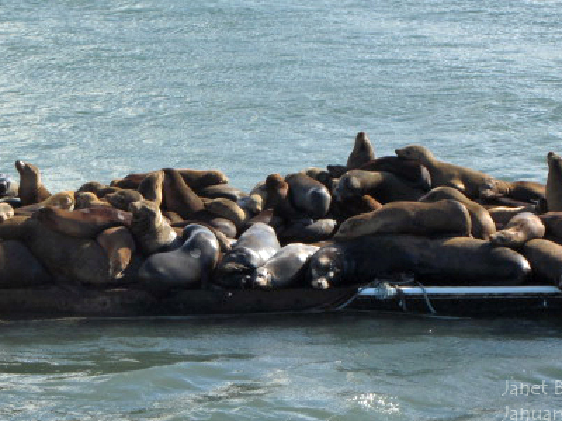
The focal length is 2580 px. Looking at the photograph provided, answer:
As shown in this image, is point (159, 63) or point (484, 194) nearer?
point (484, 194)

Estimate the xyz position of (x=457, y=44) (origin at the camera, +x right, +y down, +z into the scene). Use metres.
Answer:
(2.63, -2.48, 38.50)

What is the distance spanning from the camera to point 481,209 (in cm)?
1995

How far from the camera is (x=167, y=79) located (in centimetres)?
3553

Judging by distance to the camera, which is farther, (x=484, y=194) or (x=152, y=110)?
(x=152, y=110)

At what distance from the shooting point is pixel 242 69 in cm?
3607

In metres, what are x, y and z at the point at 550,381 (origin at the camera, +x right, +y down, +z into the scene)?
(1.74, 1.11, 16.75)

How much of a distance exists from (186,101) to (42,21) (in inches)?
336

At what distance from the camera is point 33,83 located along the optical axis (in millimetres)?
35483

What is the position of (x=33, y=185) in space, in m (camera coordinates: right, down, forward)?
(-2.05, -0.20, 21.32)

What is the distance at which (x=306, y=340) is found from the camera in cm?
1798

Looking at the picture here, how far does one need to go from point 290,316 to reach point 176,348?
4.52ft

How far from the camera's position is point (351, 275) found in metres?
19.1

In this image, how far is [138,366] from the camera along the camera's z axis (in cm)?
1716

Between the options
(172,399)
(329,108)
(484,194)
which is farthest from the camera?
(329,108)

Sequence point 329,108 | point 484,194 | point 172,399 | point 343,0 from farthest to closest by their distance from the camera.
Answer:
point 343,0, point 329,108, point 484,194, point 172,399

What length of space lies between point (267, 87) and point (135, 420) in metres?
19.0

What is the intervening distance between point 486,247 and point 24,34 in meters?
22.3

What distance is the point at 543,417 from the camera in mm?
15719

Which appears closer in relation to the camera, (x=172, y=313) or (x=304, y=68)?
(x=172, y=313)

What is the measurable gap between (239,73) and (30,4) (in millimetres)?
8841

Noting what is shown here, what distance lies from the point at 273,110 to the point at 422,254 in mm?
13893

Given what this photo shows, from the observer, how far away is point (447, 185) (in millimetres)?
21138
